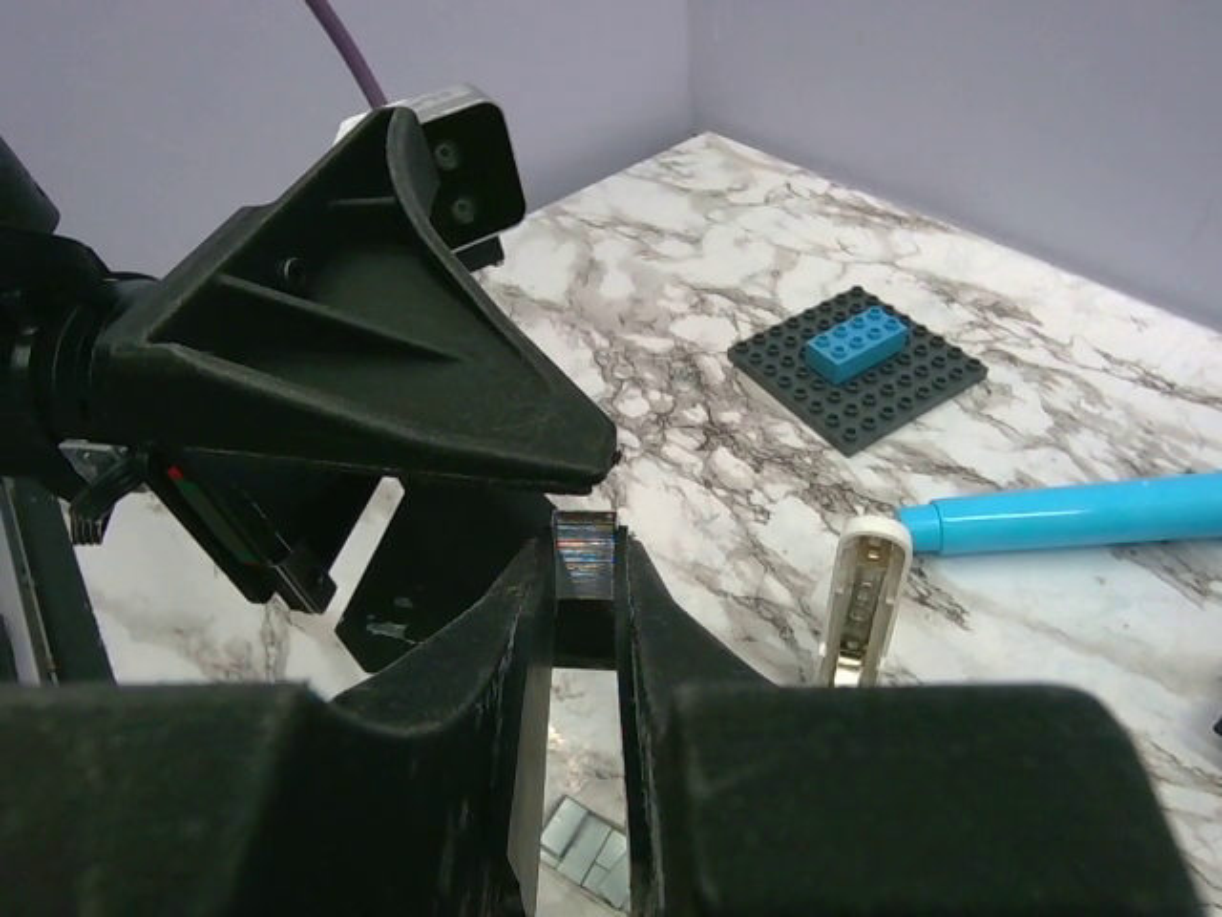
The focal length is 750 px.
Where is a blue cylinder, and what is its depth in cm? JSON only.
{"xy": [1177, 507], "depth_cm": 38.9}
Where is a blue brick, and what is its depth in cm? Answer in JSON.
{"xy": [850, 348], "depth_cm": 50.8}
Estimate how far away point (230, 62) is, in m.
0.553
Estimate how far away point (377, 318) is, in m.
0.145
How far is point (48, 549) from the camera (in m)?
0.505
